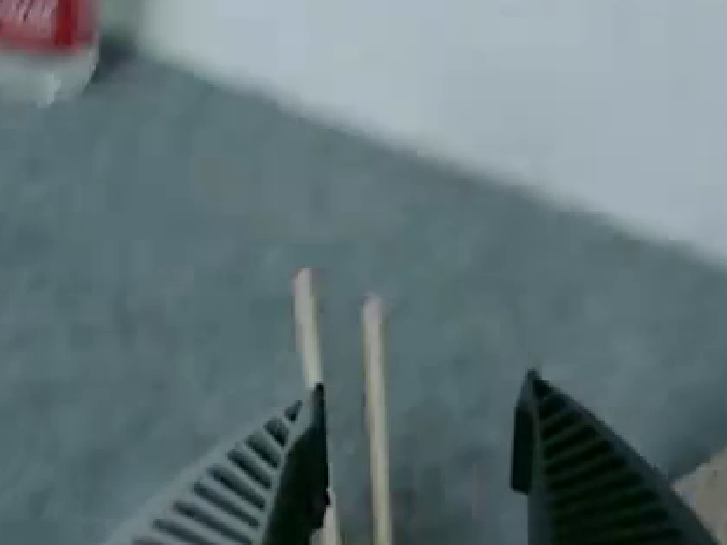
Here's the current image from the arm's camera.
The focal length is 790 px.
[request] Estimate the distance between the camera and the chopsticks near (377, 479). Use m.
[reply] 0.364
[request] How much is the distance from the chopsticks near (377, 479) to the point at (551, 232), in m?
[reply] 0.202
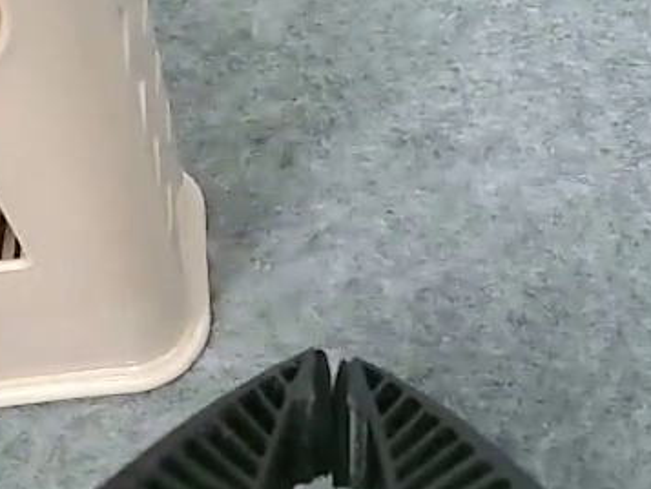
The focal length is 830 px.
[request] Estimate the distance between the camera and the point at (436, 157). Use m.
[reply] 0.229
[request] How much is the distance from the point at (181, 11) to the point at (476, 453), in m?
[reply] 0.202
